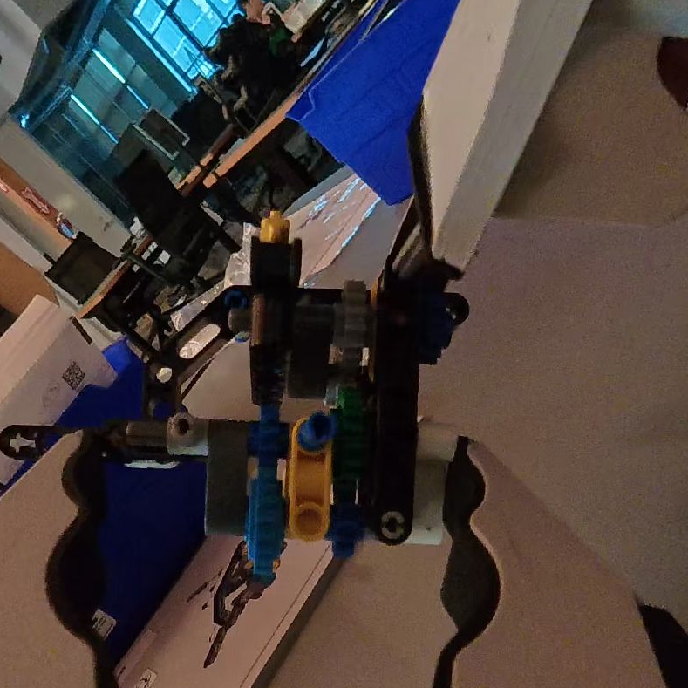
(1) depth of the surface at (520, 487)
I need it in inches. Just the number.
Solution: 4.4
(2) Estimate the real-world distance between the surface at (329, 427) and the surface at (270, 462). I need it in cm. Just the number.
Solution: 1.4
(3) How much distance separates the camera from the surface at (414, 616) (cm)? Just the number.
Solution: 21.3
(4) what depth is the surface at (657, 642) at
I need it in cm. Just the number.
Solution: 8.1
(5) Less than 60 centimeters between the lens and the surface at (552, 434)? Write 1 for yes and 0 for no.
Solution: 1
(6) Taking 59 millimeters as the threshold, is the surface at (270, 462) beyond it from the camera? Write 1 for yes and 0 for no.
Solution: 1
